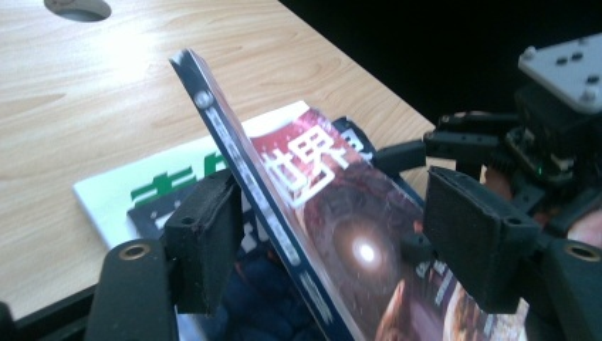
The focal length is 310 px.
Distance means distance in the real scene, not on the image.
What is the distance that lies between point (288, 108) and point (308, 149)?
0.194 feet

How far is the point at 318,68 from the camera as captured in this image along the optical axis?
0.365 metres

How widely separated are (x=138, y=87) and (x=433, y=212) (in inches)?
9.53

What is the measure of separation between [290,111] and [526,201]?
0.175m

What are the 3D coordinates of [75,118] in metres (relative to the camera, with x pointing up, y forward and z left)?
(0.035, 0.209, 0.155)

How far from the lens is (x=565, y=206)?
17.0 centimetres

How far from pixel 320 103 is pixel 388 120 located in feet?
0.280

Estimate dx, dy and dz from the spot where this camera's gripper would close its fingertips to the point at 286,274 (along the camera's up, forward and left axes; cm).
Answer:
(-5.0, 5.5, 1.8)

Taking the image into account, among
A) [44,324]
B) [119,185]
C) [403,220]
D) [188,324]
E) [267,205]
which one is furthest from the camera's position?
[403,220]

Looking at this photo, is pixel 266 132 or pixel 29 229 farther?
pixel 266 132

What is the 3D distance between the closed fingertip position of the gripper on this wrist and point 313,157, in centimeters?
10.8

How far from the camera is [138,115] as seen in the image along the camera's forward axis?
0.229 meters

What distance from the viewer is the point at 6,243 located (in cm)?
15.3

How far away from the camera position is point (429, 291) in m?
0.186

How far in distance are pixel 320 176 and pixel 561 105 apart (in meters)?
0.143

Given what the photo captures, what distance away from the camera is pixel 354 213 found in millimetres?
202

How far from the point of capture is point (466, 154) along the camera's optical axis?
21.6cm

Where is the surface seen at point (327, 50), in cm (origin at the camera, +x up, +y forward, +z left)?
(15.6, 40.0, -3.3)

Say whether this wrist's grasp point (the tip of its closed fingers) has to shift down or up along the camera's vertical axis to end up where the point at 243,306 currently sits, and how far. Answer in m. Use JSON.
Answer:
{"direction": "down", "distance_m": 0.060}

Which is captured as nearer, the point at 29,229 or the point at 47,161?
the point at 29,229

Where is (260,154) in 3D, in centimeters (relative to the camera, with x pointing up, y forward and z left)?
(1.1, 20.7, 2.8)

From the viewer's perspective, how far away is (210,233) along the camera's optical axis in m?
0.074

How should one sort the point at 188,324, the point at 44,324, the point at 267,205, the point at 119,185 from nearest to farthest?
the point at 44,324 → the point at 267,205 → the point at 188,324 → the point at 119,185

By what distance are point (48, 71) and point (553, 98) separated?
0.333 m

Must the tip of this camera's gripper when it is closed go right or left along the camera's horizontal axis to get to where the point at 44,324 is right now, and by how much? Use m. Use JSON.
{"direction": "left", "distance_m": 0.059}

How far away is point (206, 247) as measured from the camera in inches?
2.84
